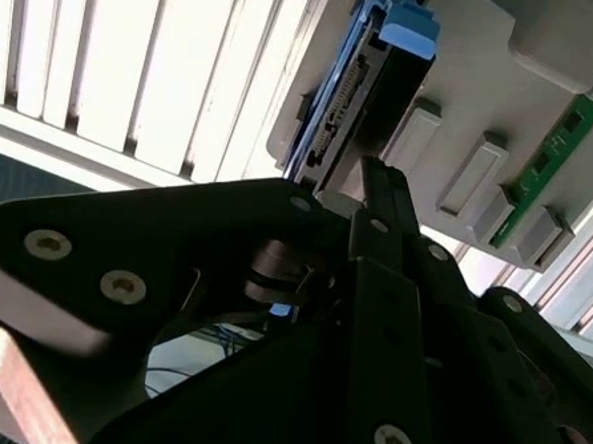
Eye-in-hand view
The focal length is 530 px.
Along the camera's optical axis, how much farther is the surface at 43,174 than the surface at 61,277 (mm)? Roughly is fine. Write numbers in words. One thousand three hundred twenty-four millimetres
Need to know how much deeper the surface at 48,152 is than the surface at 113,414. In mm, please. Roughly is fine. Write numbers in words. Three hundred millimetres
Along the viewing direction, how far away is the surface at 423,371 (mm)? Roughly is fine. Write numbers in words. Seventy-eight millimetres
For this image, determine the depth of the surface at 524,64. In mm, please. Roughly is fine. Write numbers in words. One hundred sixty-five millimetres
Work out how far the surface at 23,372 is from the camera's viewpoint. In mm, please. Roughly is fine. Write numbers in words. Seventy-five millimetres
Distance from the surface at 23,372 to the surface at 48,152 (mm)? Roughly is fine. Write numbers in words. Three hundred thirty-two millimetres
